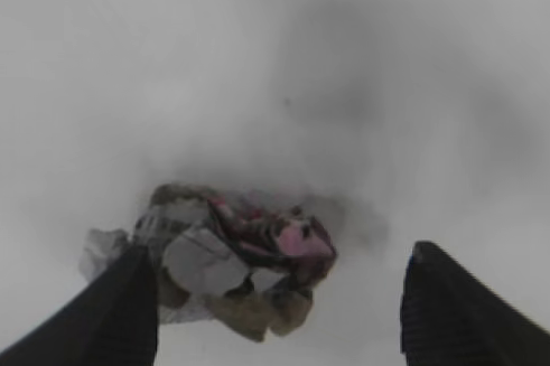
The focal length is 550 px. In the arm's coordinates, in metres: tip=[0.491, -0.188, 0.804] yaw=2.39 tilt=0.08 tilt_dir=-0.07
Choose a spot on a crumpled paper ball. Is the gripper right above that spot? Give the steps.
Crumpled paper ball: pixel (217, 273)
Spot straight below the gripper: (275, 259)
Offset right in the image ≈ -0.012 m
Offset up in the image ≈ -0.002 m
Image right, in the arm's axes = (cos(yaw), sin(yaw)) = (cos(2.39), sin(2.39)) = (-0.731, 0.683)
Image up, in the arm's axes = (-sin(yaw), cos(yaw)) = (-0.683, -0.731)
Move = offset right × image right + offset up × image up = -0.012 × (-0.731, 0.683) + (-0.002) × (-0.683, -0.731) = (0.010, -0.007) m
New position = tip + move = (0.491, -0.188) + (0.010, -0.007) = (0.501, -0.195) m
Length of the move = √(0.010² + (-0.007)²) = 0.012 m
Lined up (within 0.02 m)? 0.012 < 0.02, so yes
